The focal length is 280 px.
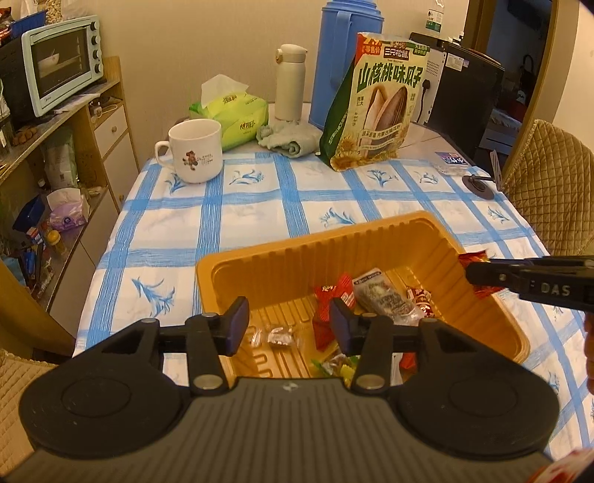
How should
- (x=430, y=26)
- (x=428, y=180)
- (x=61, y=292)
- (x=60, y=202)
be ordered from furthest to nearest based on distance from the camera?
(x=430, y=26) → (x=60, y=202) → (x=61, y=292) → (x=428, y=180)

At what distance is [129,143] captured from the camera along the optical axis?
108.4 cm

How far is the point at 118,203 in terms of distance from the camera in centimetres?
101.9

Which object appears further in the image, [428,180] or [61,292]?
[61,292]

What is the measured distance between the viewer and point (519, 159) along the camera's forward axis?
71.8 centimetres

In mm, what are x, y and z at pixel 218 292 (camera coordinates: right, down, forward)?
(-62, 50, 232)

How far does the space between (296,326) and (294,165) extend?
0.300 m

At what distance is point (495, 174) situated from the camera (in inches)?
17.97

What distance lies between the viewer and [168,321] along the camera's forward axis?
0.846 ft

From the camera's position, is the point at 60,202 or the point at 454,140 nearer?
the point at 60,202

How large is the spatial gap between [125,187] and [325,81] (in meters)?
1.002

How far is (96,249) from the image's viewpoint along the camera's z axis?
2.719 feet

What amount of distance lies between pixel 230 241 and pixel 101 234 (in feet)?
2.707

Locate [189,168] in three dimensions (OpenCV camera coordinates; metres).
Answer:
(-0.153, -0.102, 0.396)

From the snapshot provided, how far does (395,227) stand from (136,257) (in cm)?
31.3

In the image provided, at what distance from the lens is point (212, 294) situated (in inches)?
8.43

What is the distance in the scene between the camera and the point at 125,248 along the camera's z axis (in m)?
0.317

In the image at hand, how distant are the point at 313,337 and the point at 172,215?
0.838ft

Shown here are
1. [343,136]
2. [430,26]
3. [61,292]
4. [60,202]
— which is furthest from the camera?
[430,26]

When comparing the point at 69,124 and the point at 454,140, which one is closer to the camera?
the point at 69,124

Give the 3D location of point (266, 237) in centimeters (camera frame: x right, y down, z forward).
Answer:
(-3.1, 0.3, 35.3)

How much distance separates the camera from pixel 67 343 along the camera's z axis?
0.609m

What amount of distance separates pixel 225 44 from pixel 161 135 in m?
0.505
